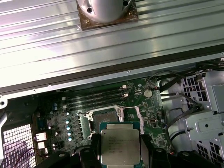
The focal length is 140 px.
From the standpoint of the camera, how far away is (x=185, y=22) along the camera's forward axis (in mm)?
377

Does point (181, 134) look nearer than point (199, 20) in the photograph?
Yes

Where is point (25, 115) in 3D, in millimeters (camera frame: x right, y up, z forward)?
(-171, -59, 273)

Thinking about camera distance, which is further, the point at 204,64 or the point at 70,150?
the point at 70,150

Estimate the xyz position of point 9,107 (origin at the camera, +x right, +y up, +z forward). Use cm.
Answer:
(-16.2, -3.3, 21.5)

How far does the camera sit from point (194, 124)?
253 millimetres

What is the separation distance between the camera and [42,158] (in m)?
0.316

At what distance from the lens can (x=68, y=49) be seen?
1.251 feet

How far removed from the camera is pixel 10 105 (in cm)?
21.8

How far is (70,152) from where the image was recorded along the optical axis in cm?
33.2

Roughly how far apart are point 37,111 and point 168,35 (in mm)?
386

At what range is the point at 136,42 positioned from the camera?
1.236ft

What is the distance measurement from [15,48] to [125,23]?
0.315 m

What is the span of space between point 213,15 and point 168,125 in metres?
0.327

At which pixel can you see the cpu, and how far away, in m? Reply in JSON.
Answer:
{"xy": [120, 146], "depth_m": 0.149}

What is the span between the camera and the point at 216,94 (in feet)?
0.842

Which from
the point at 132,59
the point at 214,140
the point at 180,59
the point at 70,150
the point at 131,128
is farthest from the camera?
the point at 132,59

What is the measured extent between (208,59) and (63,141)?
33.8 centimetres
